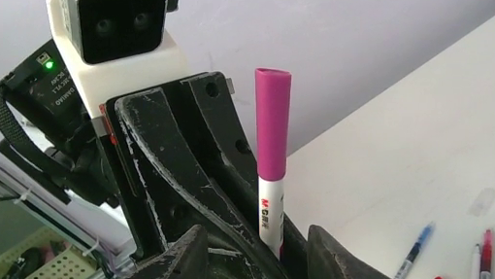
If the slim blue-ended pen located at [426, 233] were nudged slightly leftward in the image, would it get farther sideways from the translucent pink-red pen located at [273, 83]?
no
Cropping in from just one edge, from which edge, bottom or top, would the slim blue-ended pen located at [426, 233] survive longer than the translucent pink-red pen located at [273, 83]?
top
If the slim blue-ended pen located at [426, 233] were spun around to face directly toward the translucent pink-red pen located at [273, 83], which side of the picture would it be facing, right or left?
left
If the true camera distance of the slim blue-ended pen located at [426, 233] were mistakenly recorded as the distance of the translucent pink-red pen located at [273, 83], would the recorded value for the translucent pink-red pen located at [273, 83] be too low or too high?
too high
